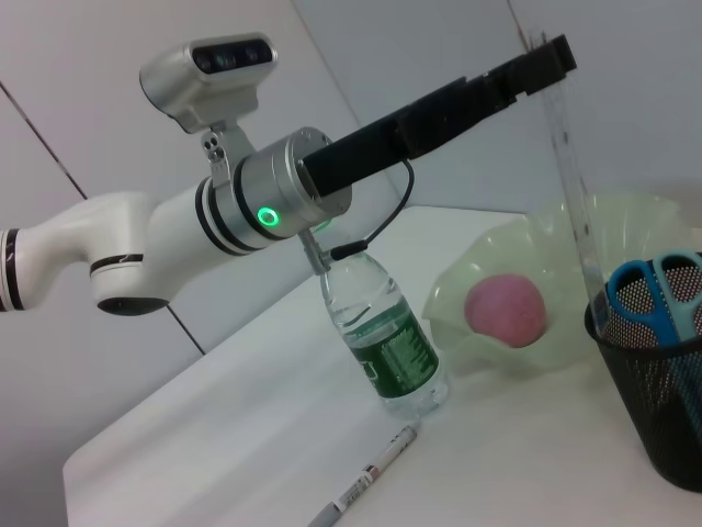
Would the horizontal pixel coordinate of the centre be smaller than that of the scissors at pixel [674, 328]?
Yes.
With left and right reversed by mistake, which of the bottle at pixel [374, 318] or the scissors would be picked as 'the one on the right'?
The bottle.
